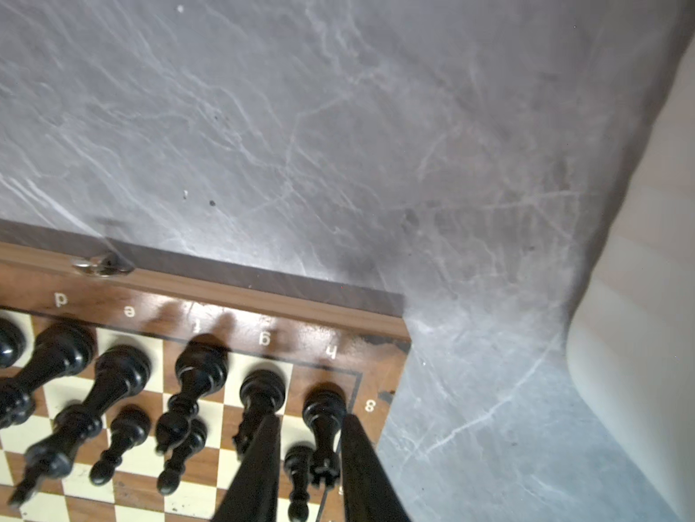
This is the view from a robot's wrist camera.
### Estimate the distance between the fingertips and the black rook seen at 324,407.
~2.1 cm

